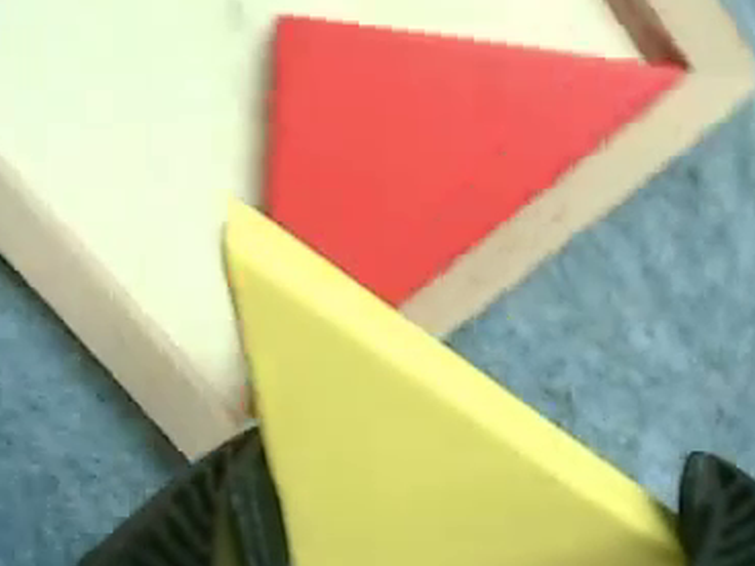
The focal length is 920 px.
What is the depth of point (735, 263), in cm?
16.9
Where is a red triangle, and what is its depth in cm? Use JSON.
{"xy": [427, 144], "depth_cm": 15.3}
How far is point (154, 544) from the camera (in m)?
0.097
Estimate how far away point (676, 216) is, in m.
0.167
